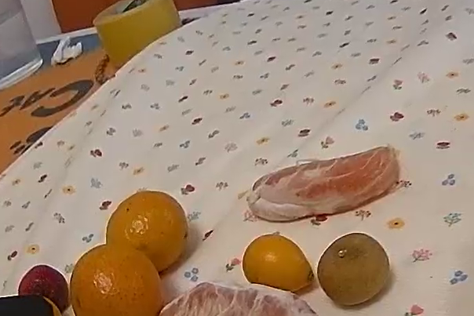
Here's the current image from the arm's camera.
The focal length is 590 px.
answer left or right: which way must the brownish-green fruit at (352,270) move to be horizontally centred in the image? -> left
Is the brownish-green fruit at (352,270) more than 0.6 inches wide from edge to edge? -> yep
